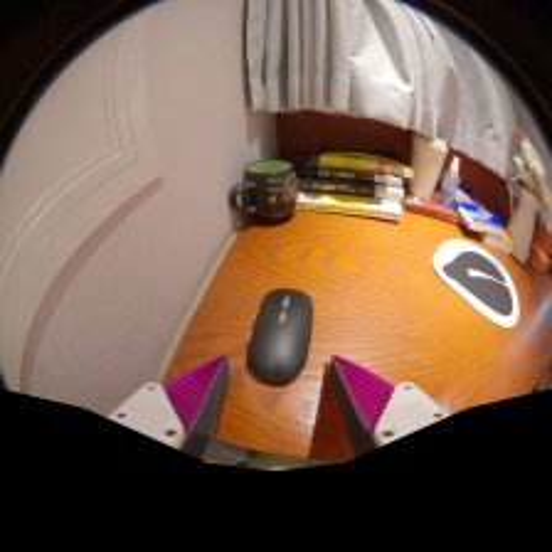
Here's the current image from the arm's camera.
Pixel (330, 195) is 2.5 centimetres above the table.
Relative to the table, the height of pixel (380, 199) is 2.9 centimetres.
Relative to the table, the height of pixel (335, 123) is 15.2 centimetres.
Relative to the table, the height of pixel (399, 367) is 0.0 centimetres.
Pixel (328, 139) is 10.6 centimetres above the table.
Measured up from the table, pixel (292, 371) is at 1.9 centimetres.
